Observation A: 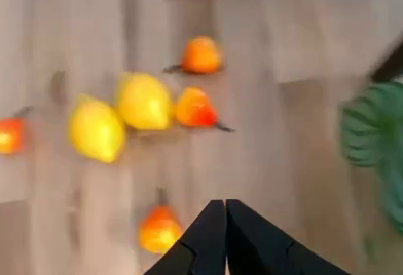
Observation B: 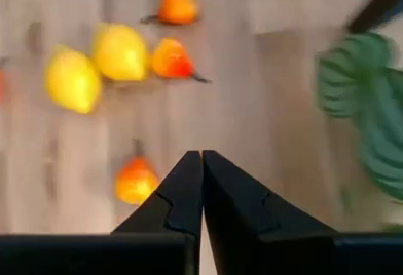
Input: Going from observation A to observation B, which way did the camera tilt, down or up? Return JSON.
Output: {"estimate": "down"}
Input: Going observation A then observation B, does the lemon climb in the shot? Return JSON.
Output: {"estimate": "yes"}
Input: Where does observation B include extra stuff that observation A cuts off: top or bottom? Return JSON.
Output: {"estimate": "bottom"}
